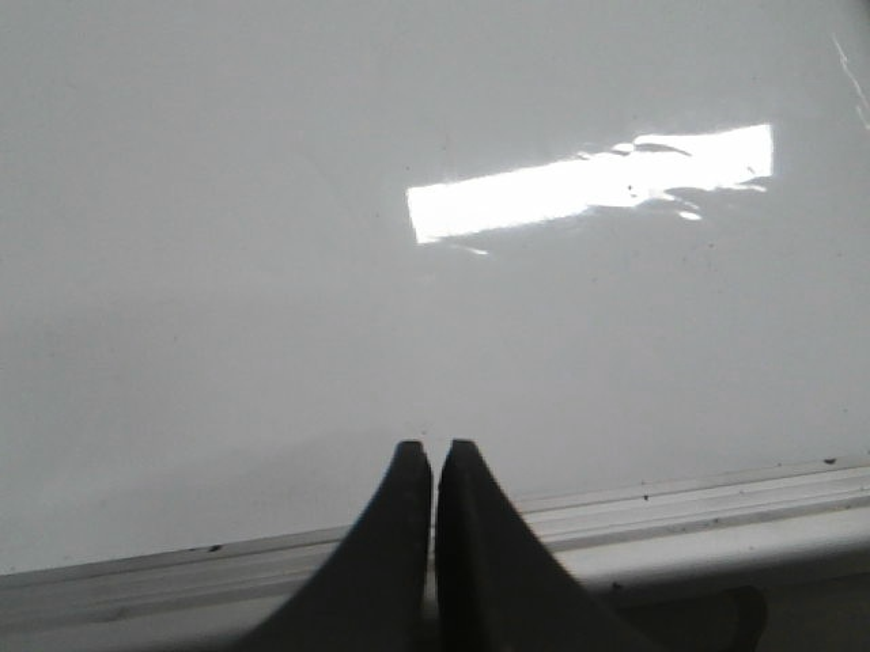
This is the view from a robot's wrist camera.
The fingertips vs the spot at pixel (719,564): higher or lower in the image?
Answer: The fingertips are higher in the image.
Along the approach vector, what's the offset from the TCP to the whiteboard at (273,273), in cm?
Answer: 5.8 cm.
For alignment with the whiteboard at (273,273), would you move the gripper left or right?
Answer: I'm going with left.
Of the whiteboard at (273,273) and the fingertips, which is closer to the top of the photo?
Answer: The whiteboard at (273,273) is nearer the top of the photo than the fingertips.
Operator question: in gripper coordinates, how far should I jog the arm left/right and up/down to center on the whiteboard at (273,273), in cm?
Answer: It's 3.8 cm left and 2.0 cm up.
